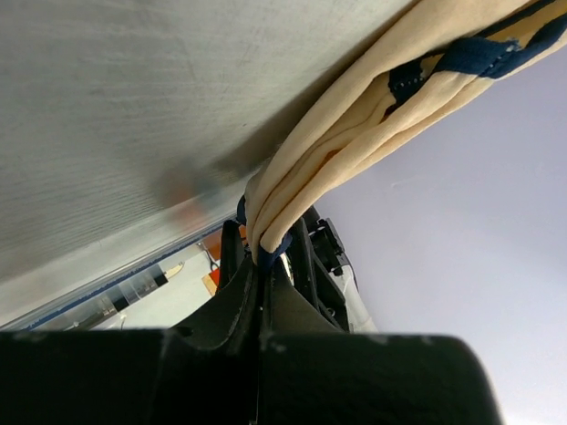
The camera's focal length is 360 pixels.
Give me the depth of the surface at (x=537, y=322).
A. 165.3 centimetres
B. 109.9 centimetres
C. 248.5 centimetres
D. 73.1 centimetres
D
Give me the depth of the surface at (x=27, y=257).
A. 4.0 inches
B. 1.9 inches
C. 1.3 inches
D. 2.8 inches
A
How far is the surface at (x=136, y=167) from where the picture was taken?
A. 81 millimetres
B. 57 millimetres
A
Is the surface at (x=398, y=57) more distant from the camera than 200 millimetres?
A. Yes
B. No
B
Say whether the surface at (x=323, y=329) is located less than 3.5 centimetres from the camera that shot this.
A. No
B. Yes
A
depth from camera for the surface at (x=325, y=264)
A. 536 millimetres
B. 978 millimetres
A
